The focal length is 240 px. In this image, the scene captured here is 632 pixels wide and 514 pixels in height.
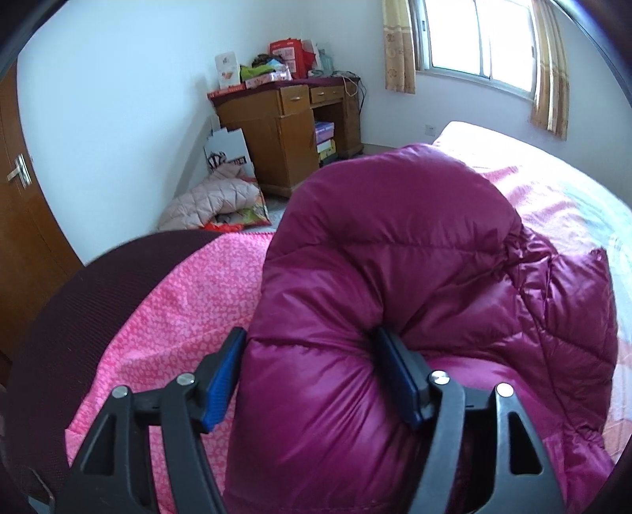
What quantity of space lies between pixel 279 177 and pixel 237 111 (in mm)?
493

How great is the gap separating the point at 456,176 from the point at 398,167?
1.27 inches

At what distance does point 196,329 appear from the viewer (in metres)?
0.17

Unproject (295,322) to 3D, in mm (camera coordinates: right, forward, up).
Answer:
(-5, 96, -20)

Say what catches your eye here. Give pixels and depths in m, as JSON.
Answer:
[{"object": "pink bedspread", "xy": [186, 315], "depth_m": 0.174}]

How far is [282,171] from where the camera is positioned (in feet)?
4.25

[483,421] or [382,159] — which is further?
[382,159]

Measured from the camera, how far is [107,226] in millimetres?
925

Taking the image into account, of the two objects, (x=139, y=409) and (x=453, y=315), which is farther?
(x=453, y=315)

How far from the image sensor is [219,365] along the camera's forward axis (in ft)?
0.27

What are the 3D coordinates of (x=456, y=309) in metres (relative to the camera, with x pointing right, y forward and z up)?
(0.071, 0.099, -0.018)

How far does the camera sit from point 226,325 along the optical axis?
0.16 meters

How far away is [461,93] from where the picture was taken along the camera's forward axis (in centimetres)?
113.8

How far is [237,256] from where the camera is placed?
21.1cm

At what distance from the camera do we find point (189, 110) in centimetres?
105.7

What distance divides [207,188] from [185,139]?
0.37 meters

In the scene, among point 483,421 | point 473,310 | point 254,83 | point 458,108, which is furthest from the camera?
point 458,108

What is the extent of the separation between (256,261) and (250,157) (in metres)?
1.36
